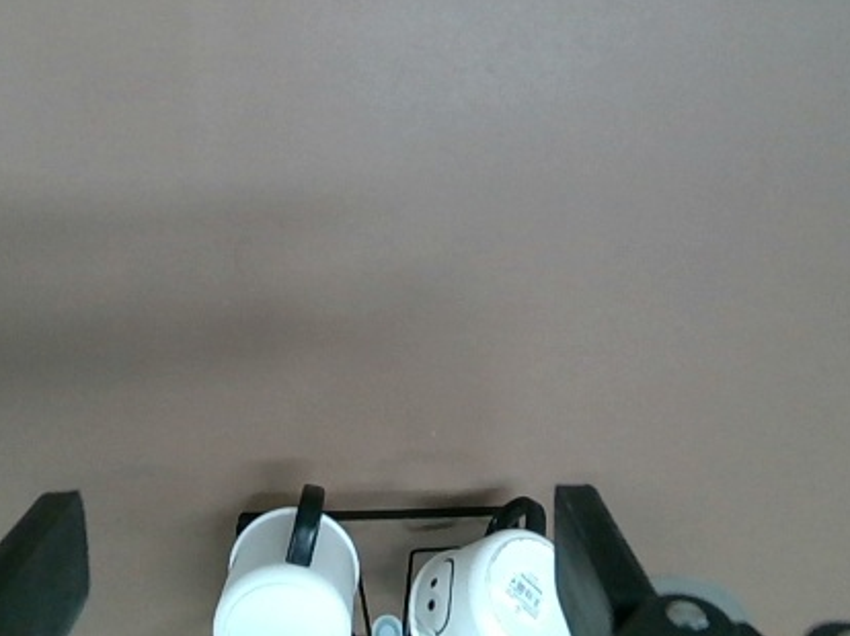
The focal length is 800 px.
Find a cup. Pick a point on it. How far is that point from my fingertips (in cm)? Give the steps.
Where the fingertips would meet: pixel (322, 501), depth ≈ 16.4 cm
Cup: pixel (294, 567), depth ≈ 49.8 cm
Ahead = object depth - fingertip depth = 49.8 - 16.4 = 33.4 cm
Right of the fingertips ≈ -4.0 cm
Down from the fingertips ≈ 16.4 cm
Distance = sqrt(ahead^2 + right^2 + down^2) = sqrt(33.4^2 + (-4.0)^2 + 16.4^2) = 37.4 cm
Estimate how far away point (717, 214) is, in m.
0.608
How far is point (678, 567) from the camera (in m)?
0.647
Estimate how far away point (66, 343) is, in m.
0.613
